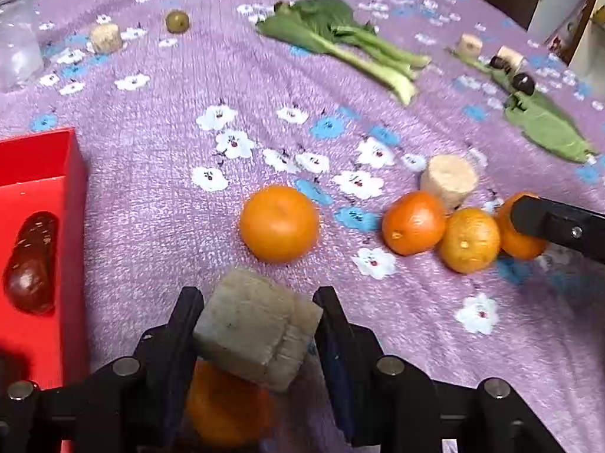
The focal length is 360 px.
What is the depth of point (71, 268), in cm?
13.9
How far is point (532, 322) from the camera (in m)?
0.148
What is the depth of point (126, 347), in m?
0.140
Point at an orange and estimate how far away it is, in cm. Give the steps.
Location: (277, 218)
Edges: (261, 189), (296, 258)
Apparent size = sqrt((296 - 261)**2 + (258 - 189)**2) = 77 px
Physical size ~ 3.5 cm
Distance = focal length * physical size / apparent size = 360 * 3.5 / 77 = 16.4 cm
